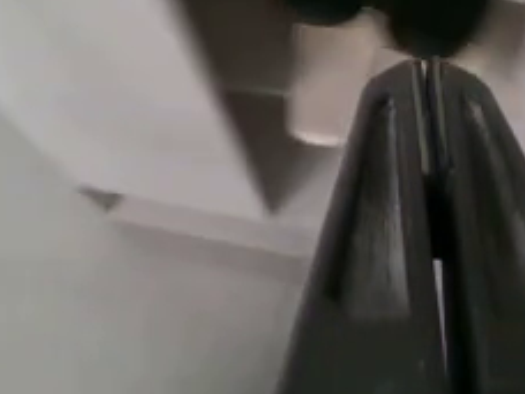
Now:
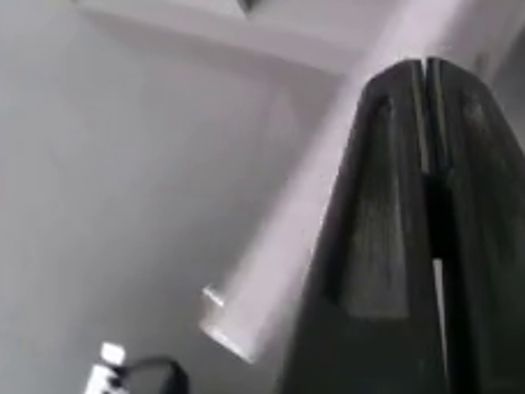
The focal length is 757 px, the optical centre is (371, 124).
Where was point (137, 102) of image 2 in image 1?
[165, 309]
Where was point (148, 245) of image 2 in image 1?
out of view
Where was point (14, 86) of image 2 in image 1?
[50, 299]
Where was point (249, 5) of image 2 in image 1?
[271, 212]
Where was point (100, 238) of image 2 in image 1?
out of view
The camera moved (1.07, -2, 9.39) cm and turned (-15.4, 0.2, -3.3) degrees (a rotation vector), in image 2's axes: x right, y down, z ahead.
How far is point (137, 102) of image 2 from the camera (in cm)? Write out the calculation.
In image 1: (165, 309)
Lens distortion: small
With the camera's turn undone = (165, 309) rotated by (15.4, -0.2, 3.3) degrees = (163, 90)
Disparity in x = 163 - 137 = 26 px
Pixels from centre = 163 - 371 = -208 px
Depth = (focal length · move right - pixels from centre · move ahead) / disparity = (757 · 1.07 - (-208) · 9.39) / 26 = (809.99 - (-1953.12)) / 26 = 2763.11 / 26 = 106.3 cm
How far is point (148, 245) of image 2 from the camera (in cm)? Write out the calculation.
In image 1: out of view, so can't triangulate
Estimated depth ≈ 104.1 cm
